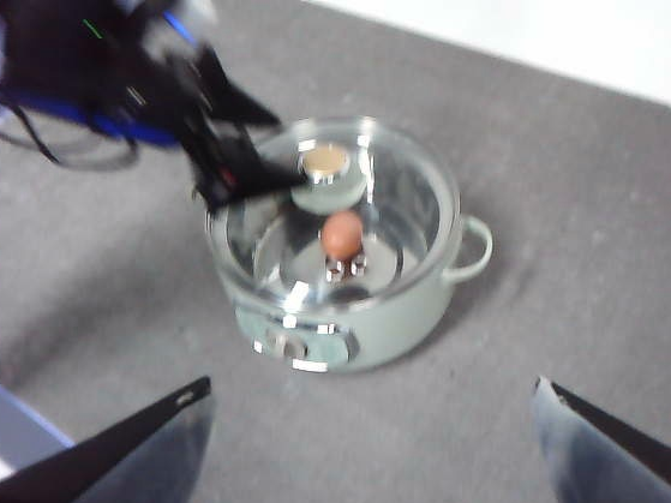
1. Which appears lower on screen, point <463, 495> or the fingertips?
Point <463, 495>.
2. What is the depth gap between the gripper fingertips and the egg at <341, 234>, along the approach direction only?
16.6 in.
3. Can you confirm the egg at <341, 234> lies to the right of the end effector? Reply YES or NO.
NO.
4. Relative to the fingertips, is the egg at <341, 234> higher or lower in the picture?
Higher.
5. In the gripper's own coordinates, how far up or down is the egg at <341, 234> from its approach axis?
Down: 3.1 in.
